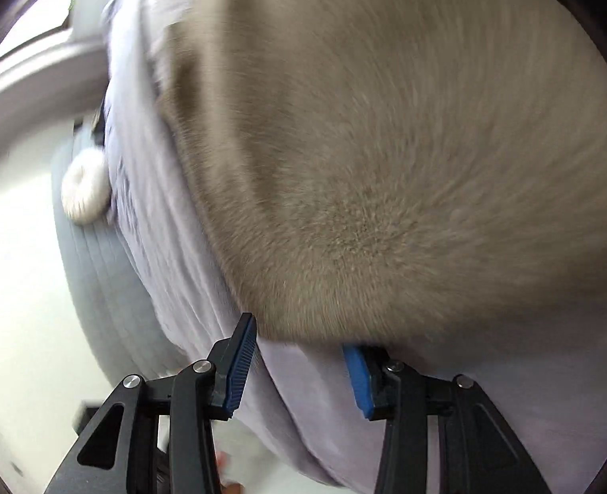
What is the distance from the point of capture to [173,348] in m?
0.975

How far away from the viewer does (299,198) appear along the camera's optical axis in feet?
0.320

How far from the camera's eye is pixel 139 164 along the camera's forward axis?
268mm

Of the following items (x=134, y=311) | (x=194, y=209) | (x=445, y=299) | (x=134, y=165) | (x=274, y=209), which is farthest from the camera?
(x=134, y=311)

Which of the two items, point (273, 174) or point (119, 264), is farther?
point (119, 264)

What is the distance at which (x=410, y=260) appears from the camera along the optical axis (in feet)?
0.236

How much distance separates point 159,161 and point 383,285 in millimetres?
230

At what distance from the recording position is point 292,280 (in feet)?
0.364

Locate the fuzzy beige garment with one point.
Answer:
(383,165)

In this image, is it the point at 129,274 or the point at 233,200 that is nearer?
the point at 233,200

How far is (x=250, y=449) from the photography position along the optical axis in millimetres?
1078

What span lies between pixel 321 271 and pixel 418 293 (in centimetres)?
4.1

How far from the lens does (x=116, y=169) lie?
28.13 inches

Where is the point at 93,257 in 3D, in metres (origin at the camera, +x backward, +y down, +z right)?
(-0.859, 0.035, -1.006)

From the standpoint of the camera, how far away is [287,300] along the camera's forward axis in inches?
4.56

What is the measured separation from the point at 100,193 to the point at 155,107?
3.308 feet

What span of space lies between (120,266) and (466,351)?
1.265 metres

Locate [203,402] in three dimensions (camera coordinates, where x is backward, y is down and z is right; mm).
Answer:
(-59, 47, -30)
